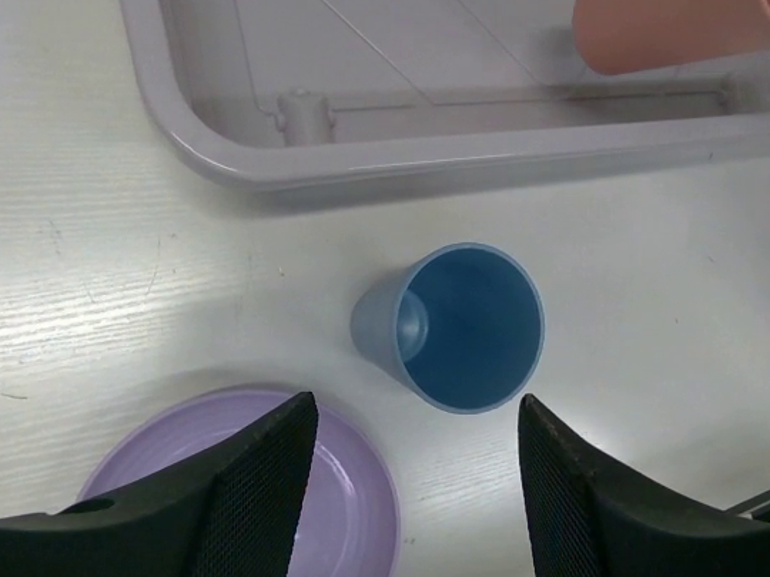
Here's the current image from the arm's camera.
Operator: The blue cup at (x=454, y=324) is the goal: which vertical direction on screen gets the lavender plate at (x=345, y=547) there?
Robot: up
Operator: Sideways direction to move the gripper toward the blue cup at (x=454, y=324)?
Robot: right
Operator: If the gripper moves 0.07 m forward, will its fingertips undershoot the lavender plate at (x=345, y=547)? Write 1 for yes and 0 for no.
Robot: 0
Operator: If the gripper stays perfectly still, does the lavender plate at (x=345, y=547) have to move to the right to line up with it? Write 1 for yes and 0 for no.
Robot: 1
